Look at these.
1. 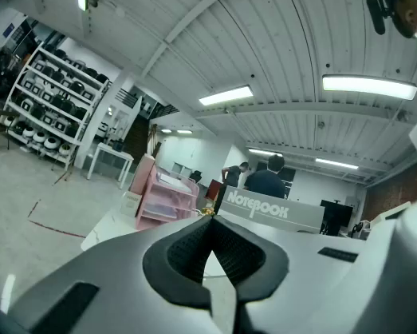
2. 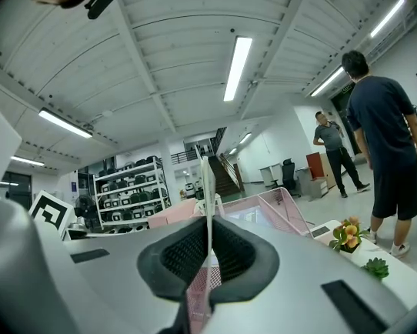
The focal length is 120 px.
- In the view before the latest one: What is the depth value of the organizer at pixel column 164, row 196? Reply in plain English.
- It's 1.9 feet away.
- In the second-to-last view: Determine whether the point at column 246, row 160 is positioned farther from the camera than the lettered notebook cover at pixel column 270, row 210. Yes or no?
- Yes.
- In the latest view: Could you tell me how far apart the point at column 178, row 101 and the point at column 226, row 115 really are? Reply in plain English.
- roughly 5.2 feet
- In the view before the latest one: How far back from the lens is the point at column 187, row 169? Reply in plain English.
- It's 15.1 feet away.
